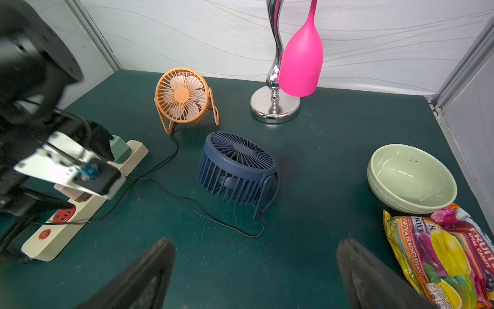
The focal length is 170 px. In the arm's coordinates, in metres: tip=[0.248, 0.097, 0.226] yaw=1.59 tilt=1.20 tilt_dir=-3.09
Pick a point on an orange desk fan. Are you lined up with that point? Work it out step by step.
Orange desk fan: at (183, 97)
Where the gripper would land, going straight down: (264, 292)
Gap right in the image ≈ -0.186 m
Gap up in the image ≈ 0.349 m
Image right, in the arm's axes = (cos(yaw), sin(yaw)) = (cos(1.59), sin(1.59)) = (-0.019, 1.000)
Image up, in the arm's axes = (-sin(yaw), cos(yaw)) = (-1.000, -0.019)
Move = gap right · image right + gap up · image up = -0.186 · (-0.019, 1.000) + 0.349 · (-1.000, -0.019) = (-0.345, -0.193) m
Target = tip + move = (0.248, 0.097) + (-0.345, -0.193) = (-0.097, -0.096) m
Distance to move = √((-0.345)² + (-0.193)²) = 0.395 m
Lined up (within 0.02 m)? 0.395 ≥ 0.02, so no
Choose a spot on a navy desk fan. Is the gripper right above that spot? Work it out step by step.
Navy desk fan: at (238, 169)
Where the gripper would land, going straight down: (264, 292)
Gap right in the image ≈ -0.029 m
Gap up in the image ≈ 0.121 m
Image right, in the arm's axes = (cos(yaw), sin(yaw)) = (cos(1.59), sin(1.59)) = (-0.019, 1.000)
Image up, in the arm's axes = (-sin(yaw), cos(yaw)) = (-1.000, -0.019)
Move = gap right · image right + gap up · image up = -0.029 · (-0.019, 1.000) + 0.121 · (-1.000, -0.019) = (-0.120, -0.031) m
Target = tip + move = (0.248, 0.097) + (-0.120, -0.031) = (0.128, 0.066) m
Distance to move = √((-0.120)² + (-0.031)²) = 0.124 m
Lined up (within 0.02 m)? 0.124 ≥ 0.02, so no
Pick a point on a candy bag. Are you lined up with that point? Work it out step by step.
Candy bag: at (449, 256)
Where the gripper would land, going straight down: (264, 292)
Gap right in the image ≈ 0.233 m
Gap up in the image ≈ 0.030 m
Image right, in the arm's axes = (cos(yaw), sin(yaw)) = (cos(1.59), sin(1.59)) = (-0.019, 1.000)
Image up, in the arm's axes = (-sin(yaw), cos(yaw)) = (-1.000, -0.019)
Move = gap right · image right + gap up · image up = 0.233 · (-0.019, 1.000) + 0.030 · (-1.000, -0.019) = (-0.034, 0.232) m
Target = tip + move = (0.248, 0.097) + (-0.034, 0.232) = (0.214, 0.329) m
Distance to move = √((-0.034)² + 0.232²) = 0.234 m
Lined up (within 0.02 m)? 0.234 ≥ 0.02, so no
